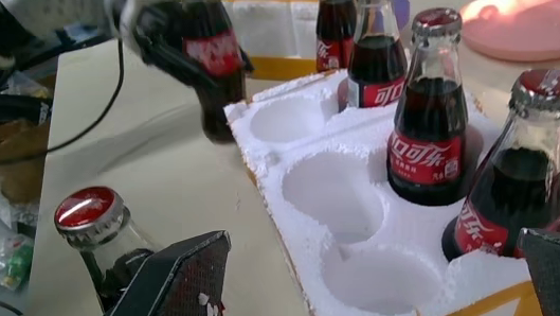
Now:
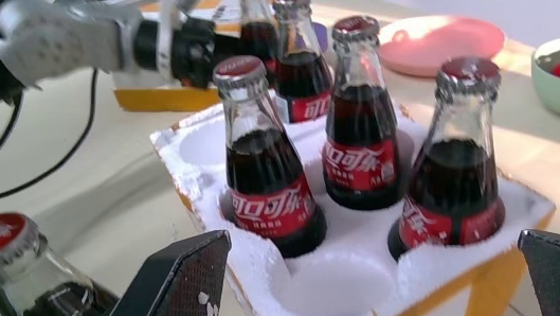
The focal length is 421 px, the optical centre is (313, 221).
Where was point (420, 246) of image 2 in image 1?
[473, 252]
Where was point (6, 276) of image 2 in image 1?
[96, 242]
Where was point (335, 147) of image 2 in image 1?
[401, 139]
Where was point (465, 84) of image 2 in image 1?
[541, 98]
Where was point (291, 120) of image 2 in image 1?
[361, 104]
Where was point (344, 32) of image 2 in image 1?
[425, 26]
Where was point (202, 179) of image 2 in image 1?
[269, 157]
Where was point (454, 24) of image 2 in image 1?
[552, 2]
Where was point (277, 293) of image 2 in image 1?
[328, 278]
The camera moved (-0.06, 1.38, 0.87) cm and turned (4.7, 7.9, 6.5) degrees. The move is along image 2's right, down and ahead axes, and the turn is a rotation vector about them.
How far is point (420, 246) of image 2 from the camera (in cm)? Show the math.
Match in image 1: (473, 252)
Lens distortion: small
Without the rotation = (473, 252) rotated by (-4.7, -7.9, -6.5) degrees = (415, 270)
Shift in y = 270 - 246 = 24 px
Pixels from centre = 270 - 221 = 49 px
Depth = (focal length * move down - pixels from centre * move ahead) / shift = (421 * 1.38 - 49 * 0.87) / 24 = (580.98 - 42.63) / 24 = 538.35 / 24 = 22.4 cm
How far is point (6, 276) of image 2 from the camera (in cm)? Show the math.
Match in image 1: (96, 242)
Lens distortion: small
Without the rotation = (96, 242) rotated by (-4.7, -7.9, -6.5) degrees = (20, 311)
Shift in y = 311 - 276 = 35 px
Pixels from centre = 311 - 221 = 90 px
Depth = (focal length * move down - pixels from centre * move ahead) / shift = (421 * 1.38 - 90 * 0.87) / 35 = (580.98 - 78.3) / 35 = 502.68 / 35 = 14.4 cm
